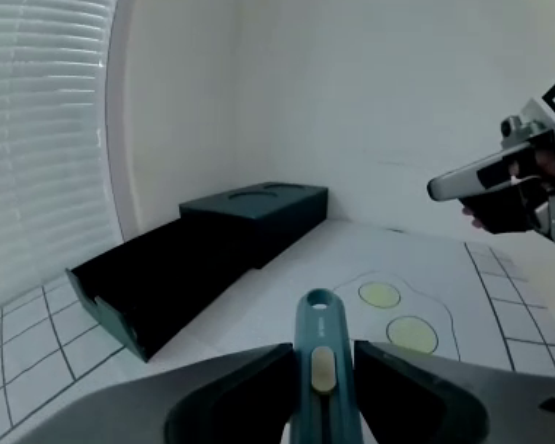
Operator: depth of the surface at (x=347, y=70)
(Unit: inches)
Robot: 14.5 inches
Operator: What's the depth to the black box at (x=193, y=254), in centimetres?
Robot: 32.6 centimetres
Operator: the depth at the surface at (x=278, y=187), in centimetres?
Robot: 45.2 centimetres
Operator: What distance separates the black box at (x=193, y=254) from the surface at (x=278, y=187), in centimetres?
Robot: 21.6 centimetres
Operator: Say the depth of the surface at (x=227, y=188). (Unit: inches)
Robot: 21.1 inches
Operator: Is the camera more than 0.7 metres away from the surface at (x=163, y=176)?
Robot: No
